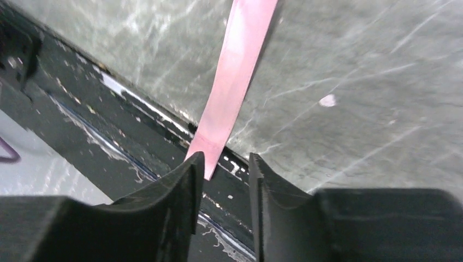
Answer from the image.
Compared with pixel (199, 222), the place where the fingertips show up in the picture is higher.
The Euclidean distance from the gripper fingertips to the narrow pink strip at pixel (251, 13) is 0.116 metres.
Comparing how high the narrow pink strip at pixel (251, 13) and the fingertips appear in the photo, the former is higher.
